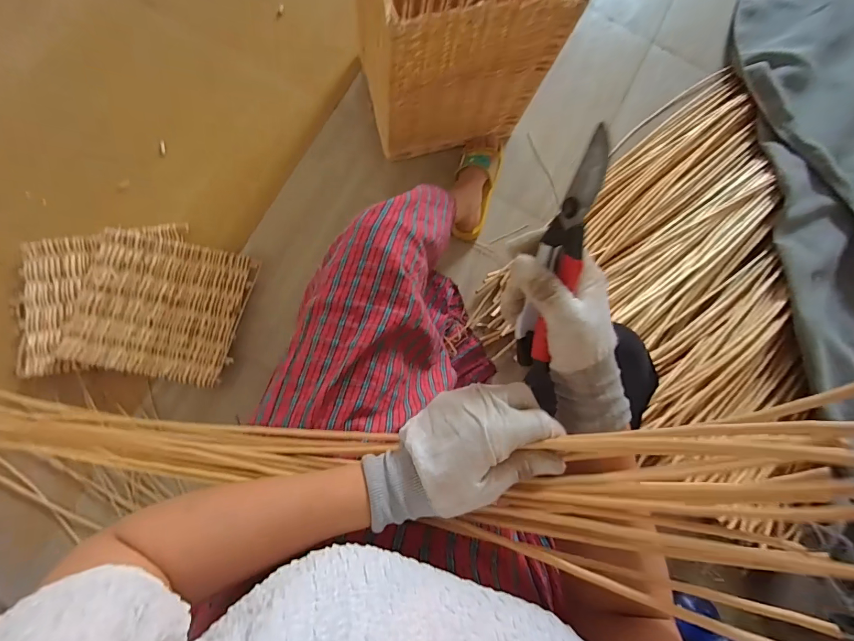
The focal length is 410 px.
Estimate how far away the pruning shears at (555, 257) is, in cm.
32.1
